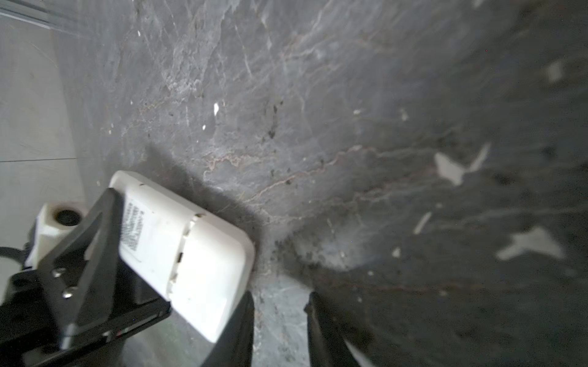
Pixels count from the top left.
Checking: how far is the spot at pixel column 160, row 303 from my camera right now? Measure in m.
The spot at pixel column 160, row 303 sits about 0.165 m away.
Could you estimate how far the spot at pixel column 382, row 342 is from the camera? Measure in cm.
Estimated at 7.9 cm.
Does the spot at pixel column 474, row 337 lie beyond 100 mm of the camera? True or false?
false
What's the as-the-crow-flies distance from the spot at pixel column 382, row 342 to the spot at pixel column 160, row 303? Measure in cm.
About 16.5 cm.
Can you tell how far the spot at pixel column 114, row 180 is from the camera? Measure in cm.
Roughly 15.4 cm.
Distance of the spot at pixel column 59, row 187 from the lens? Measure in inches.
Depth: 17.9 in.
